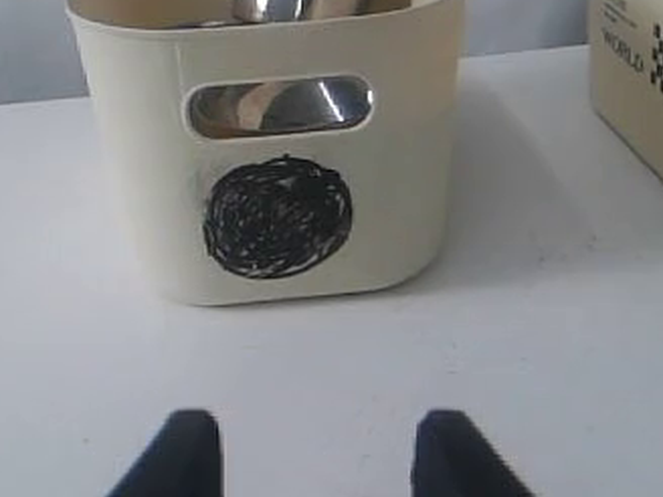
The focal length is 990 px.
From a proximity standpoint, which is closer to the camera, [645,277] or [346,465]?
[346,465]

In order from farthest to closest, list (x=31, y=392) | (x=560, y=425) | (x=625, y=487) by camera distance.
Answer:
(x=31, y=392) → (x=560, y=425) → (x=625, y=487)

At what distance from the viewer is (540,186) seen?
568 mm

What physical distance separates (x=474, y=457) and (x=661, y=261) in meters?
0.42

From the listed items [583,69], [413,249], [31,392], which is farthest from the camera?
[583,69]

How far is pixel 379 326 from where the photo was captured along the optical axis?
0.46 m

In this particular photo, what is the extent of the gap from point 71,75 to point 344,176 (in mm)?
394

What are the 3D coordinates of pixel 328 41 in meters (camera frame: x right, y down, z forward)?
(-0.001, -0.082, 0.392)

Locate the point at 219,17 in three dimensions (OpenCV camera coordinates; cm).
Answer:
(-7.1, -14.6, 62.1)

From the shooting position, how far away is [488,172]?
585 mm

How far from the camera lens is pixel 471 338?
45.0 cm

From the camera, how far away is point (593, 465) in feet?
1.25

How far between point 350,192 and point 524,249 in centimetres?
11.8

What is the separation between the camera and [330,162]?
0.43 metres

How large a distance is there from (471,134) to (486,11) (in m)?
0.19

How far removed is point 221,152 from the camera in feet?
1.38

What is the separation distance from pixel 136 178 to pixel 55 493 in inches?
5.41

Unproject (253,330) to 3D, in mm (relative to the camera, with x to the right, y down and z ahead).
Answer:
(-36, 38, 461)

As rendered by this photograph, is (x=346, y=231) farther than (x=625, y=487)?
Yes

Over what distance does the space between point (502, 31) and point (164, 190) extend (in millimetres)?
435

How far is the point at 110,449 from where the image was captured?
15.65 inches

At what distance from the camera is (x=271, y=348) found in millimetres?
448

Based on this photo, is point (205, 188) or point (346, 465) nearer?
point (346, 465)
